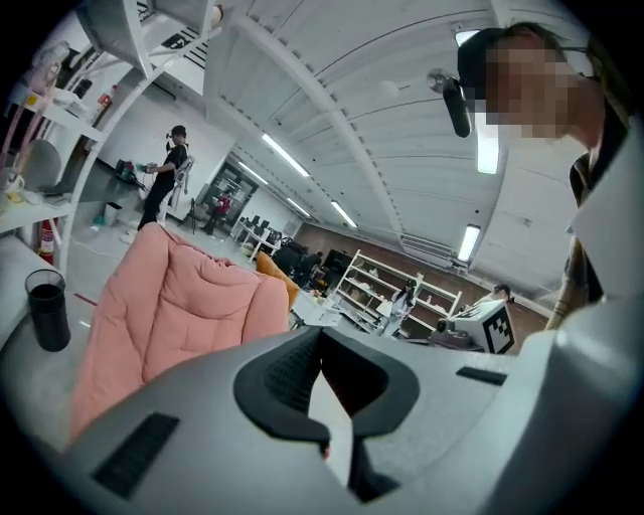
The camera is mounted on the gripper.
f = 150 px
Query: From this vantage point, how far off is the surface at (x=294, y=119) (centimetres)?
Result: Around 205.9 centimetres.
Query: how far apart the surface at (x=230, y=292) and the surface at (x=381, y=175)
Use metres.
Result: The distance is about 2.840 metres.
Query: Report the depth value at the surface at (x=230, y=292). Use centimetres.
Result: About 52.8 centimetres.
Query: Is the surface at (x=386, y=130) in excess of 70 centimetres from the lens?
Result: yes
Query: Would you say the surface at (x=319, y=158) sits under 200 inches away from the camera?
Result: yes
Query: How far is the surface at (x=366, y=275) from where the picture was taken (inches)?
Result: 167.7 inches, roughly.
